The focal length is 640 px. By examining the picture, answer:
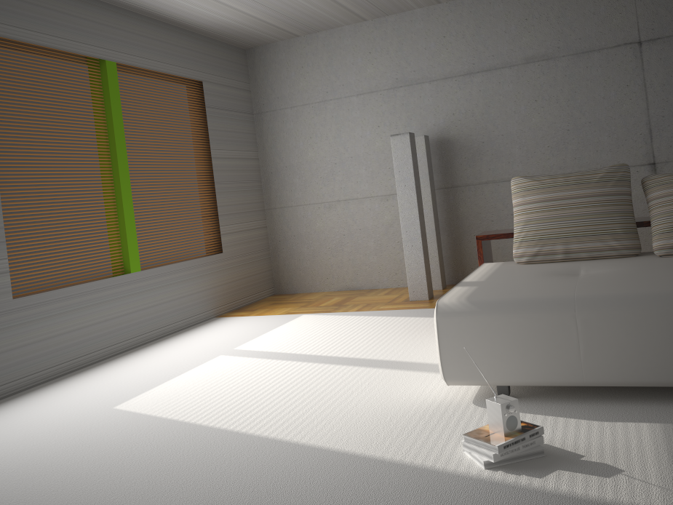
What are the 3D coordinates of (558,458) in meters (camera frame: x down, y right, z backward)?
(0.80, 0.86, -2.58)

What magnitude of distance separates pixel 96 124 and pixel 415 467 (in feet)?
14.6

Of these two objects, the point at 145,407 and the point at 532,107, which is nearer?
the point at 145,407

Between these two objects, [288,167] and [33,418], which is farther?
[288,167]

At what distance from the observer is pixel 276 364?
4.58m

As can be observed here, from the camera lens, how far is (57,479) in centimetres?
296

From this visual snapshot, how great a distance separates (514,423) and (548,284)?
1068 mm

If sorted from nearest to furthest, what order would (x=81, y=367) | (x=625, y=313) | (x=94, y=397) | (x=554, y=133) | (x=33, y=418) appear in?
1. (x=625, y=313)
2. (x=33, y=418)
3. (x=94, y=397)
4. (x=81, y=367)
5. (x=554, y=133)

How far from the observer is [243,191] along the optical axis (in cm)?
769

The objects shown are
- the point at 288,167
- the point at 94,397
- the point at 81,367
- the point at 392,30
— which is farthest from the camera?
the point at 288,167

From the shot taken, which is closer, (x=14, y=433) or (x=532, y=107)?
(x=14, y=433)

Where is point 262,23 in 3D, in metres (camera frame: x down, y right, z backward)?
(-2.53, -0.82, -6.95)

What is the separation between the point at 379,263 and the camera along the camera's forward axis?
7.65 m

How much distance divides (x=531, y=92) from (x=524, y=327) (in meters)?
4.31

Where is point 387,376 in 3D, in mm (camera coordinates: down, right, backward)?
(749, 308, -3977)

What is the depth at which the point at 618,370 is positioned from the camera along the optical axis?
9.94 ft

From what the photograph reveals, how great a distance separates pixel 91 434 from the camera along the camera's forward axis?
11.6ft

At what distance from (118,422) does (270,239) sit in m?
4.63

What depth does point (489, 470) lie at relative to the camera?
2550 mm

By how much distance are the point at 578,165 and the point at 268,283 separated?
3879mm

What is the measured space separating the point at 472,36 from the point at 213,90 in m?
2.96

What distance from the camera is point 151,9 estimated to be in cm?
604

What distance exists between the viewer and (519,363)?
3.20 metres
